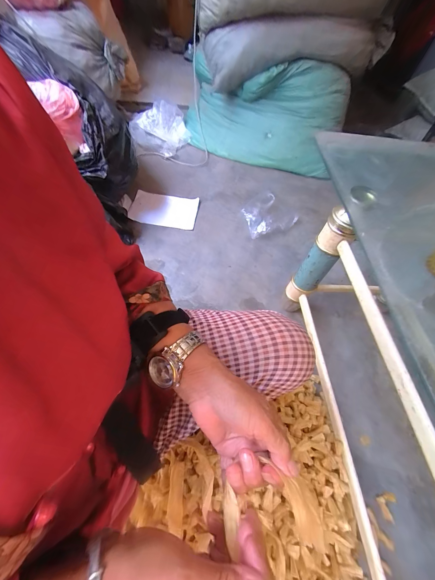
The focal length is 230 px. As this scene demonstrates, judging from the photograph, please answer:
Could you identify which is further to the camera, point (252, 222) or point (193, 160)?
point (193, 160)

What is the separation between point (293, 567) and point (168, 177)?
1.413m

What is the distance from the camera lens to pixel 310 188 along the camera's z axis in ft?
4.076

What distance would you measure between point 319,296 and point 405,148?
1.583ft

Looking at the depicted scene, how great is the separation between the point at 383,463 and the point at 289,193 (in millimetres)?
1146

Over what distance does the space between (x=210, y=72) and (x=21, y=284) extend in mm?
1431

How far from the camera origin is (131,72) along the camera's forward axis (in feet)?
4.552

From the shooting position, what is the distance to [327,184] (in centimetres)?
123.1

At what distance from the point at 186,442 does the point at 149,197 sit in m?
1.000

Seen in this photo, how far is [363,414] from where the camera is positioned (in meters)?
0.670

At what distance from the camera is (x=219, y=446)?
9.60 inches

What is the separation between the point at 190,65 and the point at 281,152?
49.09 inches

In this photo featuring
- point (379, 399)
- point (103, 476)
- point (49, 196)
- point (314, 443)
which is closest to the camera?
point (49, 196)

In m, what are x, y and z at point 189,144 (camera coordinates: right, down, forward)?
(-0.163, -0.855, 1.353)

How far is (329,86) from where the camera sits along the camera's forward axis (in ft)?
3.812

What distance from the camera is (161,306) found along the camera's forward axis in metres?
0.272

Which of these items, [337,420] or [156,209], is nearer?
[337,420]

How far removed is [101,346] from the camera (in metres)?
0.181

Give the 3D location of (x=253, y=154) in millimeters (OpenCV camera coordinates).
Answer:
(195, -737, 1260)

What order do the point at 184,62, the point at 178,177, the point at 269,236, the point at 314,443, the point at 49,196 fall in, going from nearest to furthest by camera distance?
1. the point at 49,196
2. the point at 314,443
3. the point at 269,236
4. the point at 178,177
5. the point at 184,62

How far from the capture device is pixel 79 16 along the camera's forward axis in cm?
96.6

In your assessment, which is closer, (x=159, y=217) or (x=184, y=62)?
(x=159, y=217)

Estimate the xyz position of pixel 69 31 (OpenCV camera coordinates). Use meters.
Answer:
(-0.629, -1.097, 0.981)
